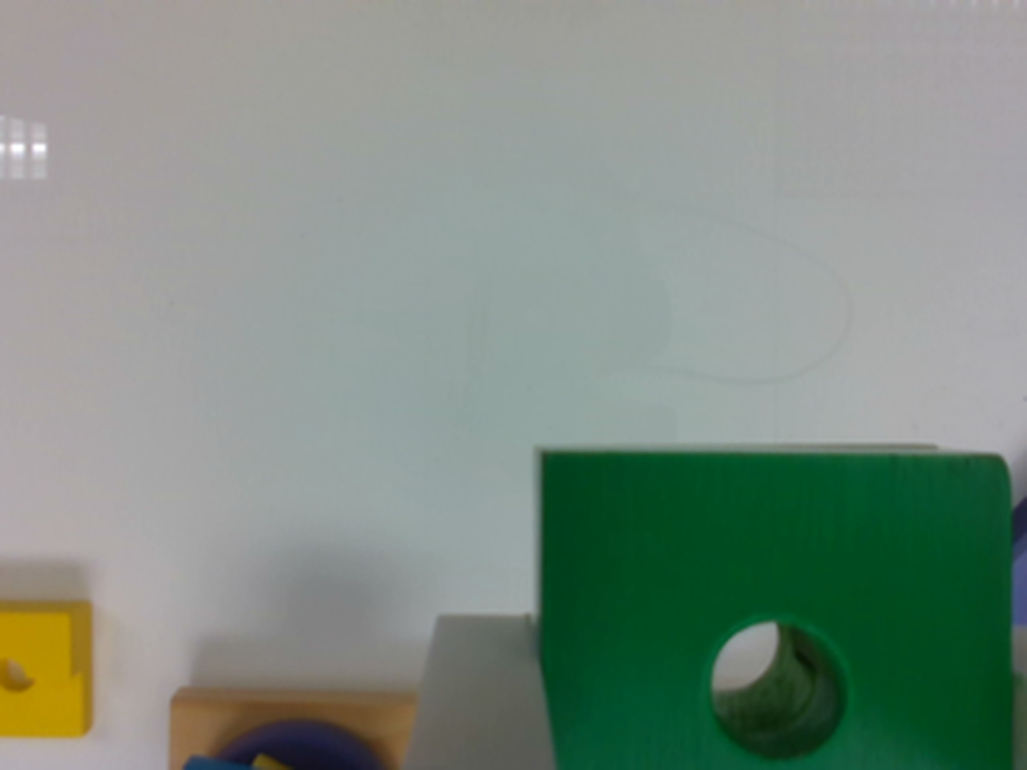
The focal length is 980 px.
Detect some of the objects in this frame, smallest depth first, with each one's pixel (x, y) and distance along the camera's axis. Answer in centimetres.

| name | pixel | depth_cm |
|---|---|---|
| wooden board | [203, 723] | 36.3 |
| yellow block | [46, 649] | 36.7 |

